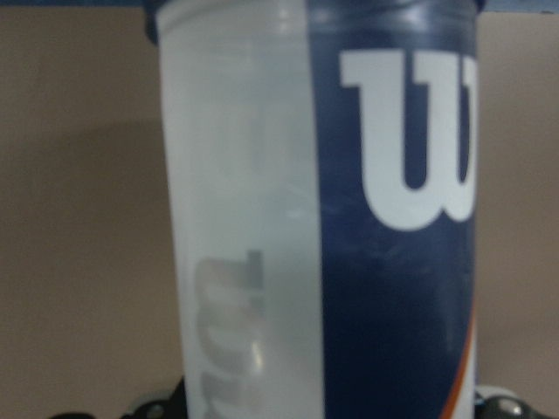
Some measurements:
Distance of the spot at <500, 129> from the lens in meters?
0.220
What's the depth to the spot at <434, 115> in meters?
0.223
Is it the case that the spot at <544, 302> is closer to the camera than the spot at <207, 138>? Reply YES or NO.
NO.
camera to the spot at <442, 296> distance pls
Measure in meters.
0.216
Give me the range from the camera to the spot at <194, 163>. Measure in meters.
0.196
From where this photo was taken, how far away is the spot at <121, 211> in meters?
0.169
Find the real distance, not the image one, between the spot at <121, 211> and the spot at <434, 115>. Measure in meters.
0.169
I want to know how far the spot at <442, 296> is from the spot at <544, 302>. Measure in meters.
0.066
